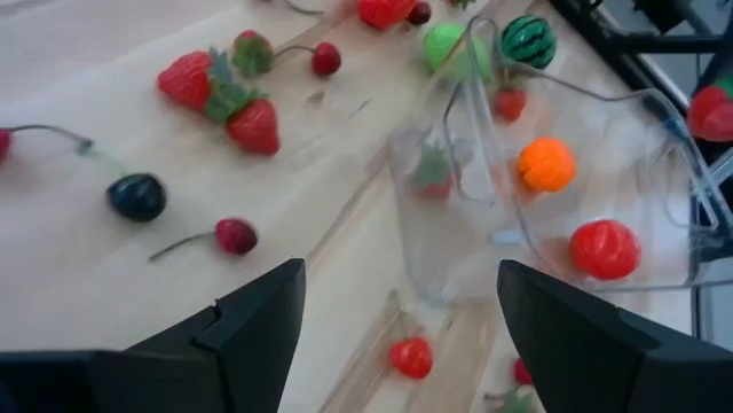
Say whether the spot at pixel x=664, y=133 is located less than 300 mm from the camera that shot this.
No.
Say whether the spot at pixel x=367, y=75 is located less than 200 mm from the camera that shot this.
No.
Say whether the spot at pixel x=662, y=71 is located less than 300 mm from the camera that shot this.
No.
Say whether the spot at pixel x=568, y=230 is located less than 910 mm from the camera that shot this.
Yes.
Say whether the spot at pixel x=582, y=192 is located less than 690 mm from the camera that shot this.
Yes.
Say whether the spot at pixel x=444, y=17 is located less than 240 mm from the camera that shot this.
No.
